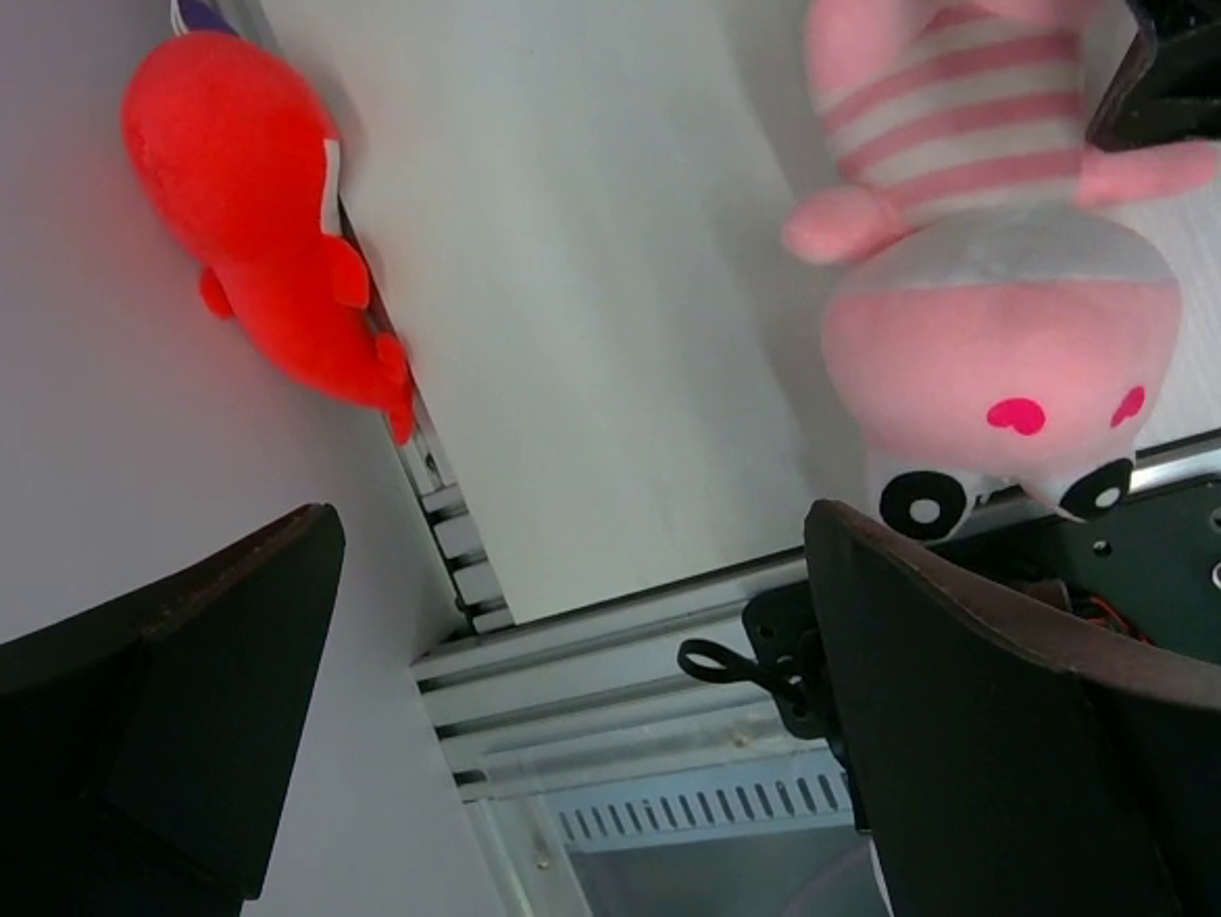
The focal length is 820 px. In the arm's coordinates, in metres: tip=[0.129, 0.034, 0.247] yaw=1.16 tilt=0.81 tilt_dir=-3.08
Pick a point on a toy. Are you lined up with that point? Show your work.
Toy: at (1001, 324)
Spot straight below the gripper: (810, 380)
Gap right in the image ≈ 0.071 m
Gap up in the image ≈ 0.030 m
Image right, in the arm's axes = (cos(yaw), sin(yaw)) = (cos(1.16), sin(1.16)) = (0.399, 0.917)
Image up, in the arm's axes = (-sin(yaw), cos(yaw)) = (-0.917, 0.399)
Move = gap right * image right + gap up * image up = 0.071 * (0.399, 0.917) + 0.030 * (-0.917, 0.399) = (0.001, 0.077) m
Goal = tip + move = (0.129, 0.034) + (0.001, 0.077) = (0.130, 0.111) m
Distance to move = sqrt(0.001^2 + 0.077^2) = 0.077 m
Lined up (within 0.02 m)? 0.077 >= 0.02, so no
